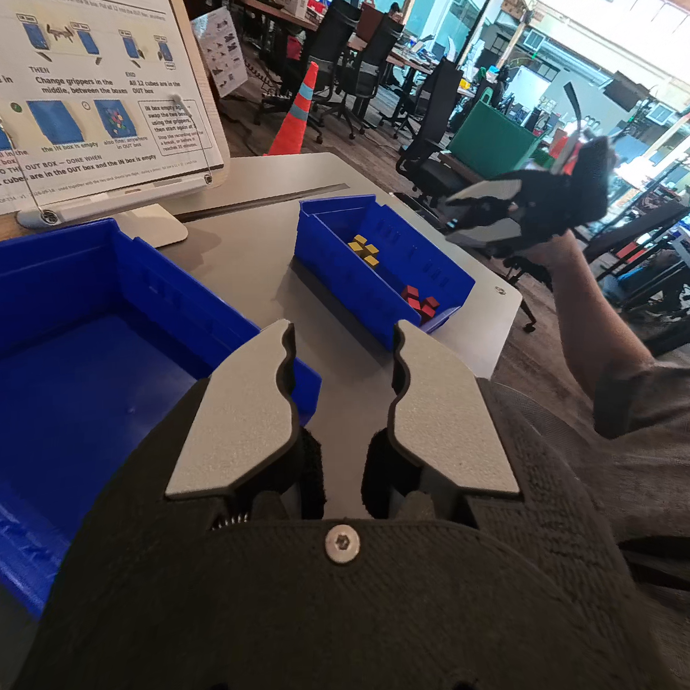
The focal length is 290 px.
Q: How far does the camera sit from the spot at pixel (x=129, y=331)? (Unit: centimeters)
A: 34.3 centimeters
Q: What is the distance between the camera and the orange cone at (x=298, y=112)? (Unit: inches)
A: 74.0 inches
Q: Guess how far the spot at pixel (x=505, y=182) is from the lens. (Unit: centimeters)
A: 37.7 centimeters
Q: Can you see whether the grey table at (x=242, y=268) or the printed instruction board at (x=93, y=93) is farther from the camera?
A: The grey table
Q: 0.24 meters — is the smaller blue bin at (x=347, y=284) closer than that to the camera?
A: No
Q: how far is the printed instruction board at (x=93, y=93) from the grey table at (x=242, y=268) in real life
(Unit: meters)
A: 0.242 meters
